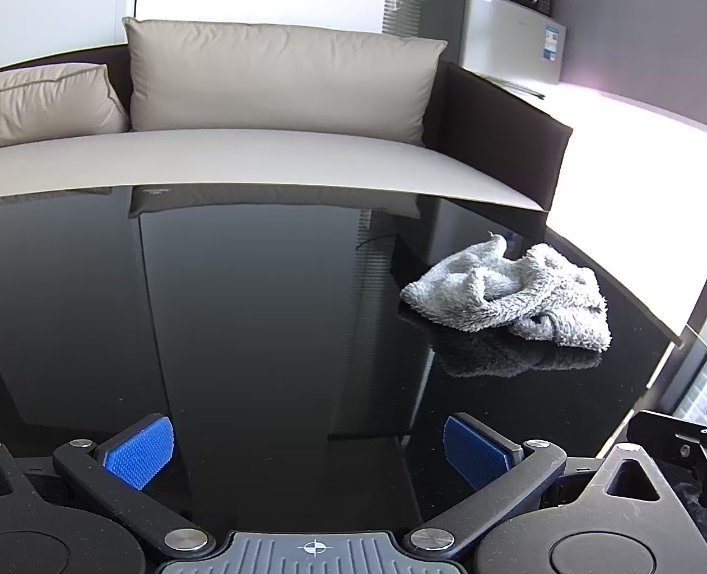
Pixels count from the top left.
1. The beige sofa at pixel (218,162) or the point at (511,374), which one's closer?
The point at (511,374).
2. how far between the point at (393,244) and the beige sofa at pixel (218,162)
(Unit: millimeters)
502 millimeters.
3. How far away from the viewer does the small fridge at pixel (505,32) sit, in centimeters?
130.8 centimeters.
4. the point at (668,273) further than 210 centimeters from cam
No.
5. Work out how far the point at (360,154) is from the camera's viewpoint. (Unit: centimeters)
94.2 centimeters.
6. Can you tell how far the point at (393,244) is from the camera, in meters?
0.413 meters.
